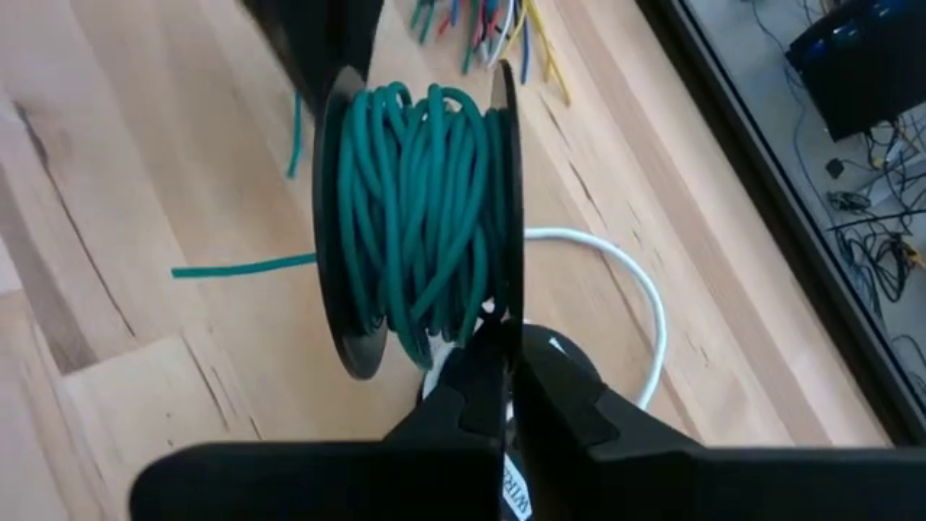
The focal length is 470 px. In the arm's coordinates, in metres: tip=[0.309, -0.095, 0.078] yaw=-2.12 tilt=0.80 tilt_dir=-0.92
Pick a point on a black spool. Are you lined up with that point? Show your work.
Black spool: at (512, 188)
Where the gripper would land, going straight down: (414, 383)
Offset right in the image ≈ -0.012 m, ignoring height (the point only appears right of the landing spot because of the viewpoint)
Offset up in the image ≈ 0.023 m
Image right, in the arm's axes = (cos(yaw), sin(yaw)) = (cos(-2.12), sin(-2.12)) = (-0.522, -0.853)
Image up, in the arm's axes = (-sin(yaw), cos(yaw)) = (0.853, -0.522)
Move = offset right × image right + offset up × image up = -0.012 × (-0.522, -0.853) + 0.023 × (0.853, -0.522) = (0.026, -0.002) m
Goal = tip + move = (0.309, -0.095) + (0.026, -0.002) = (0.335, -0.097) m
Distance to move = √(0.026² + (-0.002)²) = 0.026 m
Lined up (within 0.02 m)? 0.026 ≥ 0.02, so no
